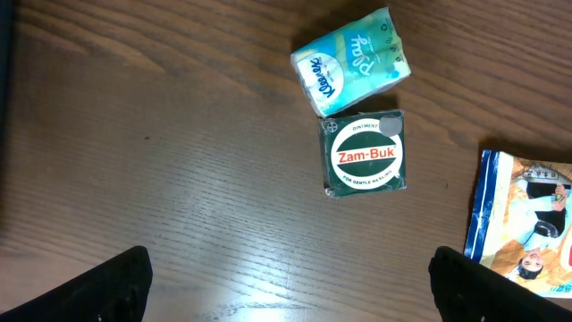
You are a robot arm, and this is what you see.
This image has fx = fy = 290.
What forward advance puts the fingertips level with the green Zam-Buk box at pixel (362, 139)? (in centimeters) Approx. 14 centimeters.
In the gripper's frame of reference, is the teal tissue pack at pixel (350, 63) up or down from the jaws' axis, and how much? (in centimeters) Up 4 centimeters.
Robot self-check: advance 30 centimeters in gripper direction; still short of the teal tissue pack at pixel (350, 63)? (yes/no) No.
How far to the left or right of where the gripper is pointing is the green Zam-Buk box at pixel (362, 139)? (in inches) Right 2 inches.
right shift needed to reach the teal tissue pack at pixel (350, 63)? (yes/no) Yes.
